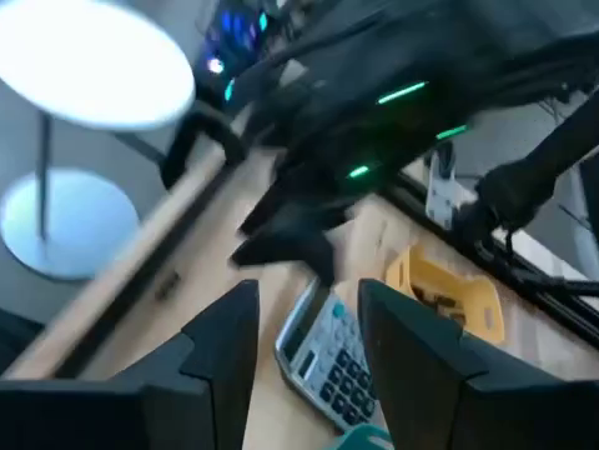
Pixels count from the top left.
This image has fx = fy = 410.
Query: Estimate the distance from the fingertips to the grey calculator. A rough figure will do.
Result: About 34cm
